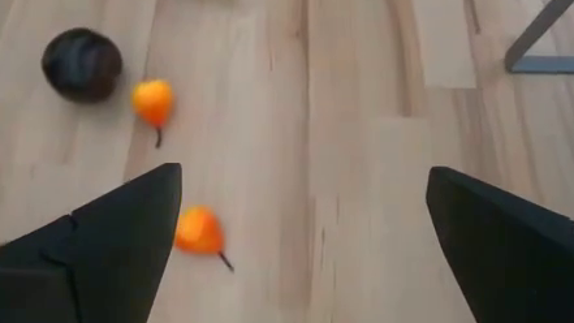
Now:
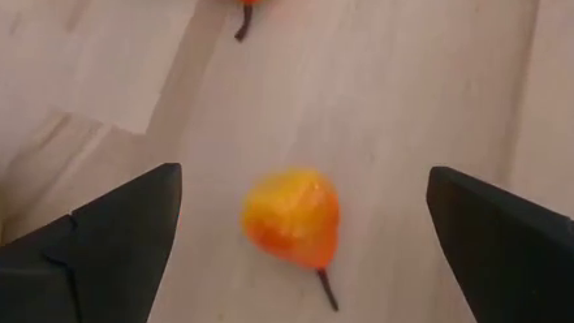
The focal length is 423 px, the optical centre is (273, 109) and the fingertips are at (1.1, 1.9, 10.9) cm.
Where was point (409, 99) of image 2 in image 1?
[251, 157]
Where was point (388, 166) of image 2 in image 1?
[246, 193]
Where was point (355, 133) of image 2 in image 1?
[227, 180]
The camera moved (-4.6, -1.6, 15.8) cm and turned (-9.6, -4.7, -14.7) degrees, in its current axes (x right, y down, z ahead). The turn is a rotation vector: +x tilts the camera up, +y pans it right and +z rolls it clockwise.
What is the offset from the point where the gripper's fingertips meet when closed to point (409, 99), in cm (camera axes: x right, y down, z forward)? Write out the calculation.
Match in image 1: (251, 157)
Lens distortion: small
With the camera's turn undone = (251, 157) rotated by (9.6, 4.7, 14.7) degrees = (283, 84)
Shift in x = 283 - 409 = -126 px
Pixels from centre = 283 - 273 = 10 px
Depth = (focal length * move right - pixels from centre * move ahead) / shift = (423 * (-4.6) - 10 * 15.8) / (-126) = (-1945.8 - 158) / (-126) = -2103.8 / (-126) = 16.7 cm
Right of the camera = (x - centre x) * depth / focal length = (409 - 273) * 16.7 / 423 = 5.4 cm
Down from the camera = (y - centre y) * depth / focal length = (99 - 109) * 16.7 / 423 = -0.4 cm
Offset = (right, down, depth) - fingertips = (5.4, -0.4, 16.7) - (1.1, 1.9, 10.9) = (4.3, -2.3, 5.8) cm
Is that point where the fingertips would close? no
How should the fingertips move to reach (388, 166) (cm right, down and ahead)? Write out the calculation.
Match in image 1: (246, 193)
Lens distortion: small
With the camera's turn undone = (246, 193) rotated by (9.6, 4.7, 14.7) degrees = (270, 117)
Shift in x = 270 - 388 = -118 px
Pixels from centre = 270 - 273 = -3 px
Depth = (focal length * move right - pixels from centre * move ahead) / shift = (423 * (-4.6) - (-3) * 15.8) / (-118) = (-1945.8 - (-47.4)) / (-118) = -1898.4 / (-118) = 16.1 cm
Right of the camera = (x - centre x) * depth / focal length = (388 - 273) * 16.1 / 423 = 4.4 cm
Down from the camera = (y - centre y) * depth / focal length = (166 - 109) * 16.1 / 423 = 2.2 cm
Offset = (right, down, depth) - fingertips = (4.4, 2.2, 16.1) - (1.1, 1.9, 10.9) = (3.3, 0.3, 5.2) cm
Is that point where the fingertips would close? no
